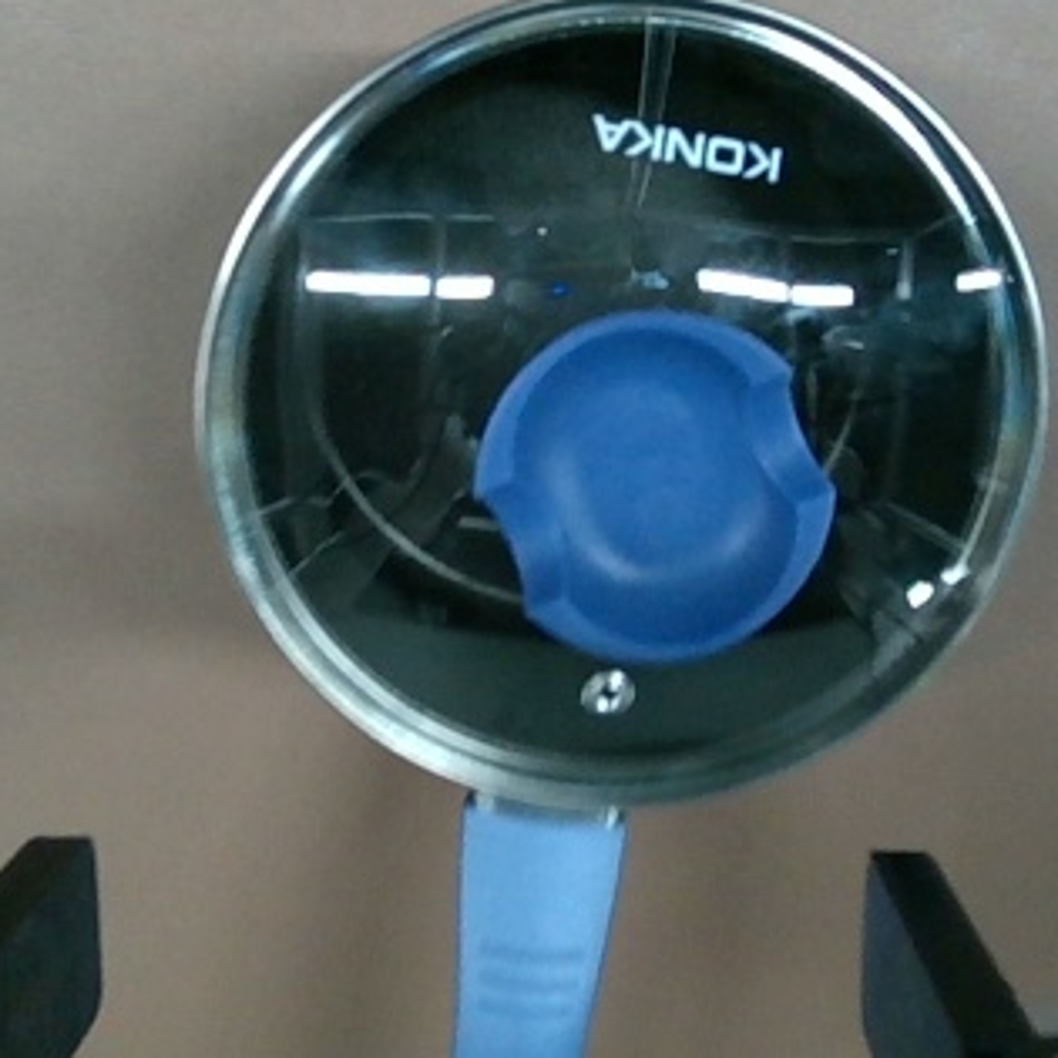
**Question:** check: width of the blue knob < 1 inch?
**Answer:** no

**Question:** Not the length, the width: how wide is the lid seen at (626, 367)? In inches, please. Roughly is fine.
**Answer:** 7

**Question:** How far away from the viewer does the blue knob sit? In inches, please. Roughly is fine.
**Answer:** 9

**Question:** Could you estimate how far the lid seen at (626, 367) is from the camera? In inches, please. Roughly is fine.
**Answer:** 9

